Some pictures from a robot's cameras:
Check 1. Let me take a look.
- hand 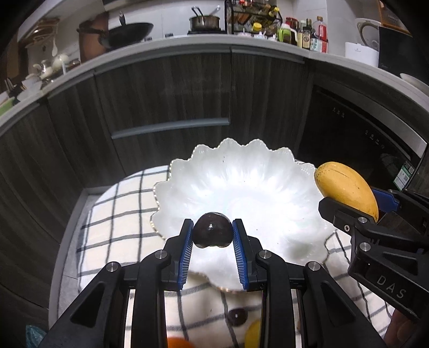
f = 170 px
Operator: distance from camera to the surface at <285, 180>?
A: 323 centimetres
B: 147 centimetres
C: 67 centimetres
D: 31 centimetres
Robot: D
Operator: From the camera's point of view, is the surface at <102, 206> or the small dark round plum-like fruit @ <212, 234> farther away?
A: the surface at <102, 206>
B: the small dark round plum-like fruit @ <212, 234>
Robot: A
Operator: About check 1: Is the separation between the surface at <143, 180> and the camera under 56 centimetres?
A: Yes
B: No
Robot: A
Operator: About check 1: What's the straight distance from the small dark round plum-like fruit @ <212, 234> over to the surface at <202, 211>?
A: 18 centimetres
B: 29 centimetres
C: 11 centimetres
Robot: A
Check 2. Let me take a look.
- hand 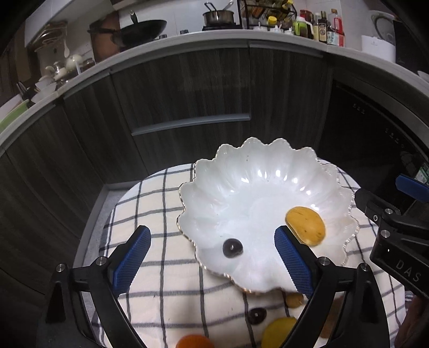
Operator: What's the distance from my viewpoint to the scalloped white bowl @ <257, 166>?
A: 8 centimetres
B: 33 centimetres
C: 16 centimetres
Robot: B
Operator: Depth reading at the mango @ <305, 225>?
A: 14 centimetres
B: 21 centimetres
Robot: B
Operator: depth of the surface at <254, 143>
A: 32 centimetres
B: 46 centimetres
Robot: A
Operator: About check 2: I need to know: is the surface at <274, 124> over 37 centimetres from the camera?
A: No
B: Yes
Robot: B
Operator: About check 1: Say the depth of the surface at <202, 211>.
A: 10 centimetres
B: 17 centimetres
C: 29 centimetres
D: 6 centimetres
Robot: C
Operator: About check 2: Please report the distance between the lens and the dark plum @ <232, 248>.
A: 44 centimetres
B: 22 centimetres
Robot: B
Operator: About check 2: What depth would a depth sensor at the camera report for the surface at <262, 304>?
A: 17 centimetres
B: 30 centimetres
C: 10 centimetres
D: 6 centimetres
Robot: A
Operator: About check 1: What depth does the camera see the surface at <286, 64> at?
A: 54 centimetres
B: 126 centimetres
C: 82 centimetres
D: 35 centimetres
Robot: A
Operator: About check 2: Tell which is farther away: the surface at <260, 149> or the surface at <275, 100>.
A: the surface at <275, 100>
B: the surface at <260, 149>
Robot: A
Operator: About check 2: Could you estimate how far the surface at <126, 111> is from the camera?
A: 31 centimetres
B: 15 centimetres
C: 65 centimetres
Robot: C
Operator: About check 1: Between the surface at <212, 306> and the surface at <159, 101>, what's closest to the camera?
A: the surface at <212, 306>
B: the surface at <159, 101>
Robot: A
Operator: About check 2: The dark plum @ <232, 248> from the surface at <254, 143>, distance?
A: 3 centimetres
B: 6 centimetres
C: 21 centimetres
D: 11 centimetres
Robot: C
